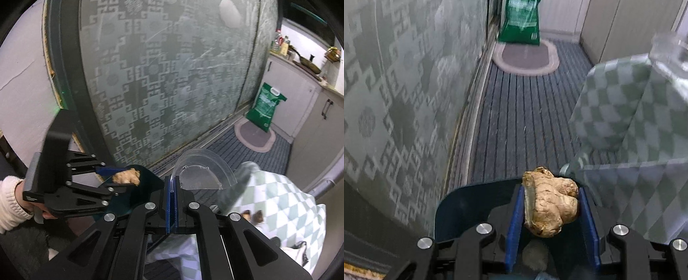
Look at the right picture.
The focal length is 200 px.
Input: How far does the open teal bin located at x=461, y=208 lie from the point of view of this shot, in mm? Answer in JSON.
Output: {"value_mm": 281}
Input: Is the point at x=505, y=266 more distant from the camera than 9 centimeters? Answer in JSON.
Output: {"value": false}
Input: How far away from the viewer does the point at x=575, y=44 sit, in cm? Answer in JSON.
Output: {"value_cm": 130.5}
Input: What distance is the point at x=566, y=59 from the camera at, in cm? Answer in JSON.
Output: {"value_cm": 113.3}
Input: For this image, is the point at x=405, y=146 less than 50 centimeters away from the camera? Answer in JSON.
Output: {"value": true}
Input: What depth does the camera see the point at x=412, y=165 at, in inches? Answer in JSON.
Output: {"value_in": 10.4}
